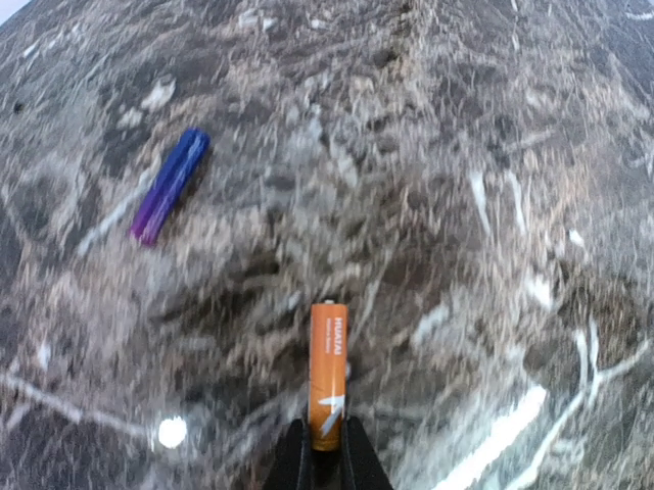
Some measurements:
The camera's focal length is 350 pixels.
So how far is the point at (548, 30) from the point at (61, 198)?
Options: 25.8 cm | 45.6 cm
25.8 cm
So how far is the point at (427, 438) from the point at (225, 185)?
Options: 2.4 cm | 5.1 cm | 10.7 cm
10.7 cm
So how far is the point at (252, 457) from the point at (229, 325)?
Options: 2.1 cm | 1.0 cm | 4.3 cm
4.3 cm
How far off is the point at (548, 30) from whoever took this picture?
Options: 7.9 cm | 49.0 cm | 14.5 cm | 26.7 cm
14.5 cm
Please tell me the depth of the point at (252, 457) as seen from the camera.
Options: 9.4 cm | 19.8 cm | 4.5 cm | 2.1 cm
9.4 cm
From the camera, how far is the point at (61, 198)?
Options: 7.7 cm | 11.0 cm
11.0 cm
Check whether the distance from the camera to the point at (225, 185) exceeds 20 cm.
Options: Yes | No
No
camera to the point at (229, 325) distance pls
Options: 6.4 cm | 10.3 cm
10.3 cm
